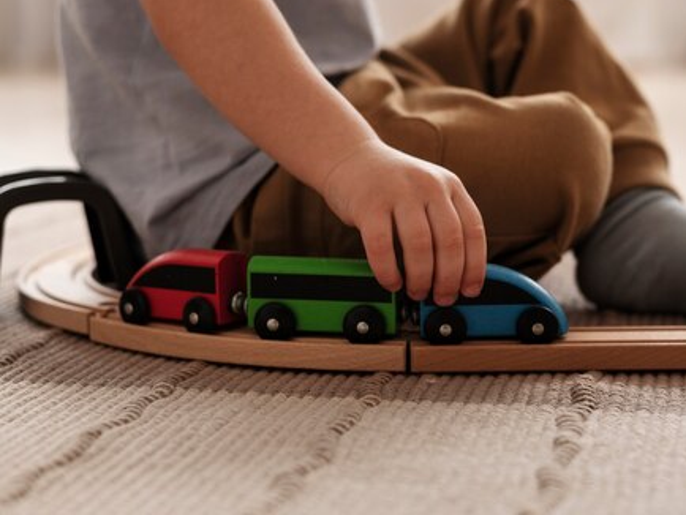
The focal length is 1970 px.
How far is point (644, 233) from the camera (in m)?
1.141
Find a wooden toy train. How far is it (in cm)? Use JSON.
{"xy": [327, 300], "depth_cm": 100.5}
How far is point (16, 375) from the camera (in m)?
0.998
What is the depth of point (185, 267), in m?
1.034
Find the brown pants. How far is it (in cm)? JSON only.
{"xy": [487, 130], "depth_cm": 108.1}
